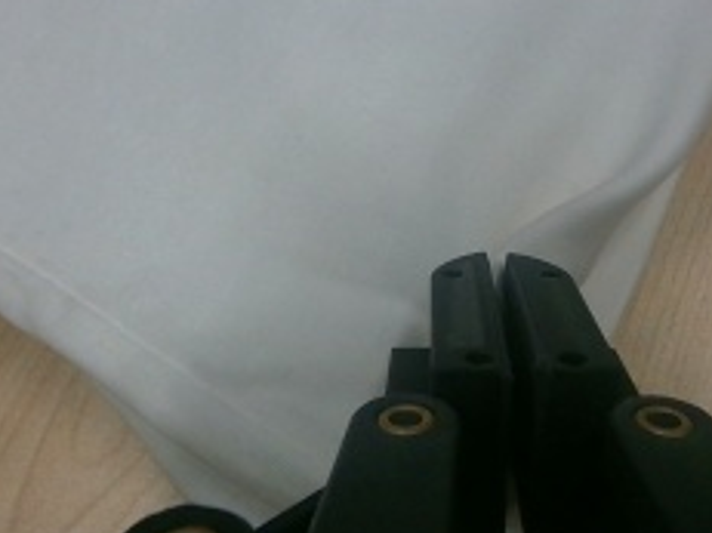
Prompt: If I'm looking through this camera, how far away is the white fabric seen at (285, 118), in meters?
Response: 0.146 m

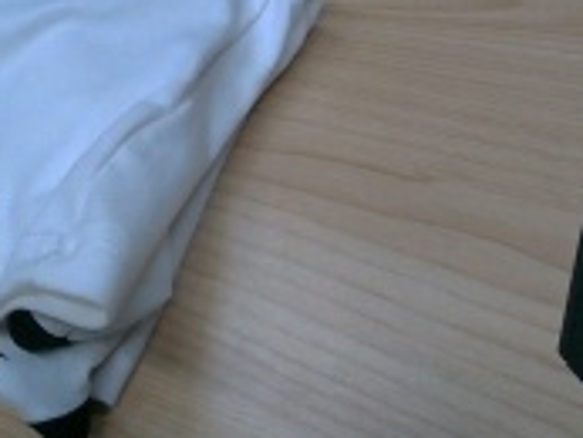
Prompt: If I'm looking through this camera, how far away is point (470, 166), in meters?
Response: 0.217 m

